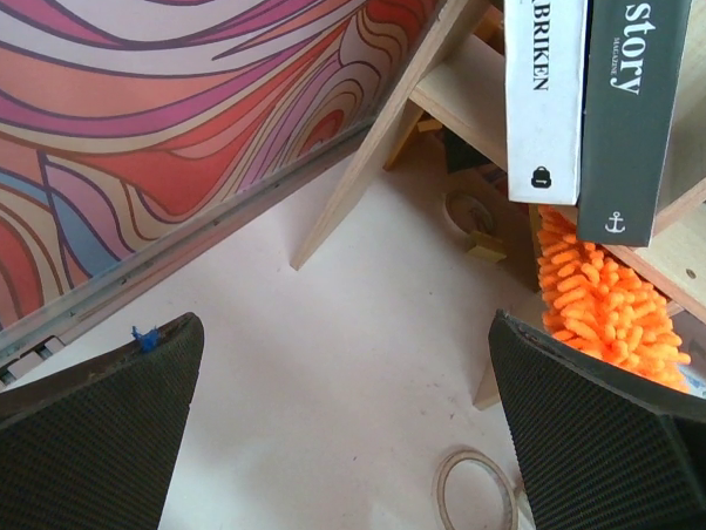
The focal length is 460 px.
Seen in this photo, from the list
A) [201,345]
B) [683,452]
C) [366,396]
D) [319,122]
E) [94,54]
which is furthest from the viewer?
[319,122]

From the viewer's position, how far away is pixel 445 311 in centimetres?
56.5

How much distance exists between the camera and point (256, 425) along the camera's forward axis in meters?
0.39

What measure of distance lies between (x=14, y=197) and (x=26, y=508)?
12.72 inches

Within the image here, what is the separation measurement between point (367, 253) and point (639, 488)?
1.618ft

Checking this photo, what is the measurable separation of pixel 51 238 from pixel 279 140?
29.6 centimetres

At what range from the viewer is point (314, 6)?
0.43 metres

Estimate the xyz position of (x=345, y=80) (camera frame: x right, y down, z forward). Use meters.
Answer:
(-0.010, -0.246, 0.615)

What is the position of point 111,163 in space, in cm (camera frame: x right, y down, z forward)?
(-19.7, -8.3, 37.3)

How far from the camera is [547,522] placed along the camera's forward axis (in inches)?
4.21

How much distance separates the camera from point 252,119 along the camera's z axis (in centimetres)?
49.0

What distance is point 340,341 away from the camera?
47.6cm

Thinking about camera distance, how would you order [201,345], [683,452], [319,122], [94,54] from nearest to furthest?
[683,452]
[201,345]
[94,54]
[319,122]

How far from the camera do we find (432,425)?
0.47m

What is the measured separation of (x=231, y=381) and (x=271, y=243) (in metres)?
0.17

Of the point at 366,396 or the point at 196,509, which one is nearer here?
the point at 196,509

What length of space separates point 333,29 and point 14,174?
337 millimetres

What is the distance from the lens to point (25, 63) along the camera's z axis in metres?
0.26

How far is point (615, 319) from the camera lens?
300 millimetres

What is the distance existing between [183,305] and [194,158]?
14.6 centimetres

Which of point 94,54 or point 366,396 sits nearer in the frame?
point 94,54

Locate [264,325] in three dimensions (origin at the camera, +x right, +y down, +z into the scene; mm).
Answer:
(-86, 59, 449)

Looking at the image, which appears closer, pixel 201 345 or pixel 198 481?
pixel 201 345
